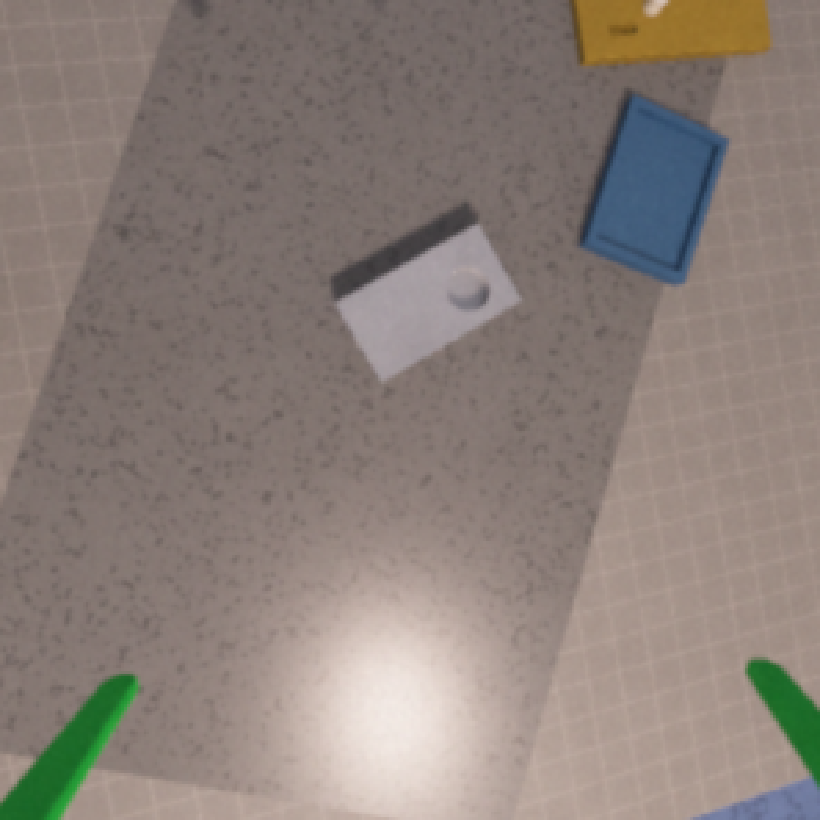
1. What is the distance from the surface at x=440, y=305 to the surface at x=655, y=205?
206 mm
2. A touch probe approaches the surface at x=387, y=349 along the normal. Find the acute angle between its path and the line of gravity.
0°
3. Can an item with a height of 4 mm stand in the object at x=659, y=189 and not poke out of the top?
yes
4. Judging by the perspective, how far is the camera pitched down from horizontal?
82°
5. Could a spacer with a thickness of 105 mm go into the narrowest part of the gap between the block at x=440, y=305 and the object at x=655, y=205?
no
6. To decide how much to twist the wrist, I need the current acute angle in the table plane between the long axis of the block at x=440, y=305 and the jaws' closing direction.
30°
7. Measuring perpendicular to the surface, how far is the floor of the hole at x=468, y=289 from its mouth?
16 mm
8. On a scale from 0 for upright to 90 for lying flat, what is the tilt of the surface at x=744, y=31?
90°
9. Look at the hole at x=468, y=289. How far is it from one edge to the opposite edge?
33 mm
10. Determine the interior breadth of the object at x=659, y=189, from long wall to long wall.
77 mm
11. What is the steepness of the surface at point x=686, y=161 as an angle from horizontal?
0°
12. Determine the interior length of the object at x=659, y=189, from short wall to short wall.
114 mm
